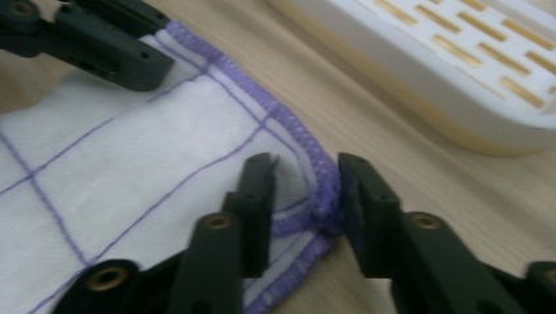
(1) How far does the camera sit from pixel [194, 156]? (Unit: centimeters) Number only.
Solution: 9.7
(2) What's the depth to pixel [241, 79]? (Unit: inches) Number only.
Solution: 4.3
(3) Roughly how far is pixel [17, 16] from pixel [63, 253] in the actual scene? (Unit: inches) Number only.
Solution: 3.1
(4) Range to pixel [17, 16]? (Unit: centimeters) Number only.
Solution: 9.2
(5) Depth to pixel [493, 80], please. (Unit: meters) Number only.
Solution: 0.113
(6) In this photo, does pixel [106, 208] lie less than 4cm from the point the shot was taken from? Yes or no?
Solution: no
